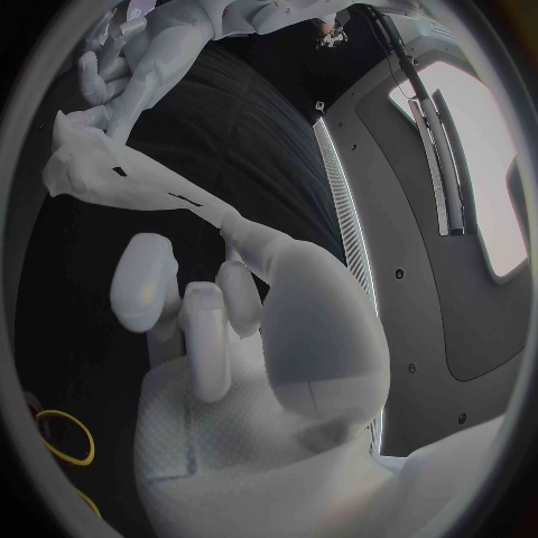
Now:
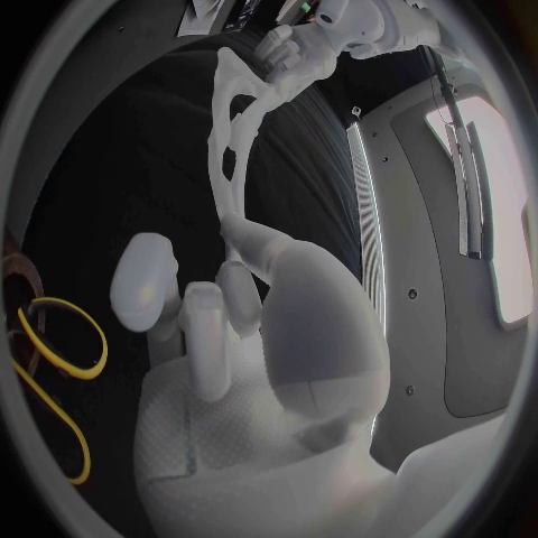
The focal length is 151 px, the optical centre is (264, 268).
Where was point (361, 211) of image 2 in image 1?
[337, 204]
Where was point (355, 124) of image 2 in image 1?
[321, 119]
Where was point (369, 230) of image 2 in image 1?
[347, 222]
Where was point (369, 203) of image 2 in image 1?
[344, 195]
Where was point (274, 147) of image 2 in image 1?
[236, 166]
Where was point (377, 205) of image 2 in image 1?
[352, 196]
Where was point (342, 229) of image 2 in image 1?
[319, 228]
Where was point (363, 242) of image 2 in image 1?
[343, 235]
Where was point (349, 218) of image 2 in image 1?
[326, 215]
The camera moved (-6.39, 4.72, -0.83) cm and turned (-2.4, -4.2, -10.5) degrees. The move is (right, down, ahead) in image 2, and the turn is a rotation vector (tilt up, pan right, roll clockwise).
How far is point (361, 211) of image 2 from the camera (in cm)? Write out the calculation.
Same point in image 1: (337, 204)
Lens distortion: too large to triangulate
Depth ≈ 152.8 cm
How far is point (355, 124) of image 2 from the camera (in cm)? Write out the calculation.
Same point in image 1: (321, 119)
Lens distortion: too large to triangulate
Depth ≈ 178.0 cm
